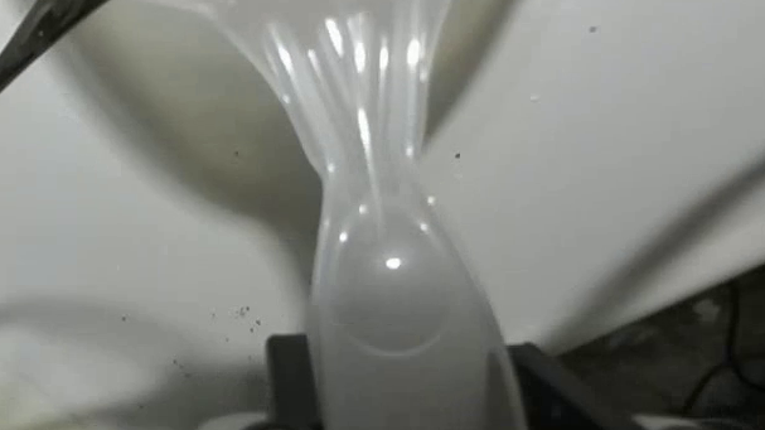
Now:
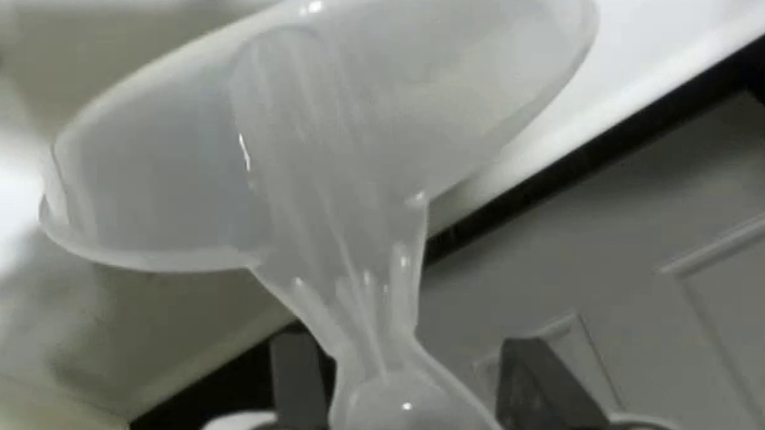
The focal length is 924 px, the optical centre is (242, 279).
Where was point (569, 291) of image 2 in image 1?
out of view
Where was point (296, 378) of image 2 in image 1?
on the gripper
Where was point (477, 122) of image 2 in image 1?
out of view
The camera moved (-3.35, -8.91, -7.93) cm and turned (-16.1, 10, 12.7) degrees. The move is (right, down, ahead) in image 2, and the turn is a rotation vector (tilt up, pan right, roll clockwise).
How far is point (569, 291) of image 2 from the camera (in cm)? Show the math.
In image 1: out of view, so can't triangulate
Estimated depth ≈ 160.7 cm
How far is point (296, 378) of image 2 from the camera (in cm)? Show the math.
In image 1: it moves with the camera, so can't triangulate
Estimated depth ≈ 14.8 cm
